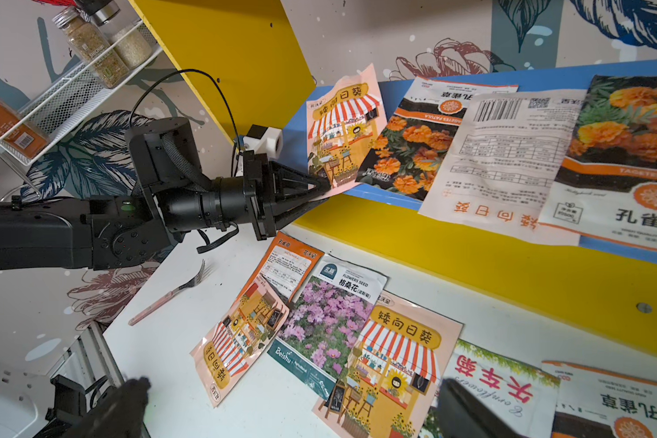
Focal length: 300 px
Fingertips: closer than 700 millimetres to the blue board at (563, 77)?
1) No 2) Yes
2
